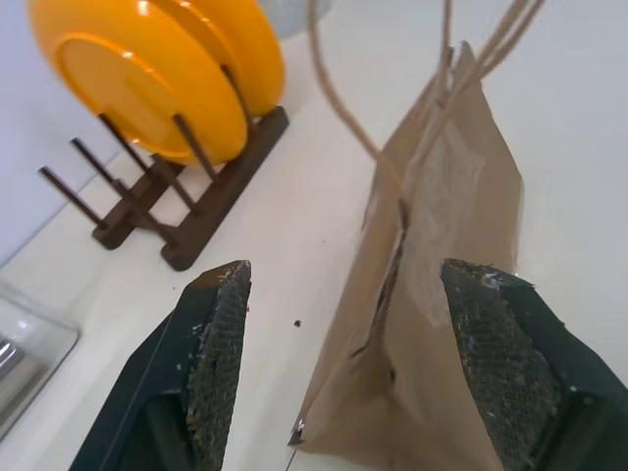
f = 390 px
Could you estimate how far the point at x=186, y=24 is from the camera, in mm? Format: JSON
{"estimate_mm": 304}
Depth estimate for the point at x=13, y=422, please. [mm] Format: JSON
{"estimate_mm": 281}
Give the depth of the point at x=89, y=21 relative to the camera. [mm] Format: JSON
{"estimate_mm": 250}
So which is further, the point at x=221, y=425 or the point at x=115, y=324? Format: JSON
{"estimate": "point at x=115, y=324"}
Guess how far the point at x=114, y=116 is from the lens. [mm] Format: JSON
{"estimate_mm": 345}
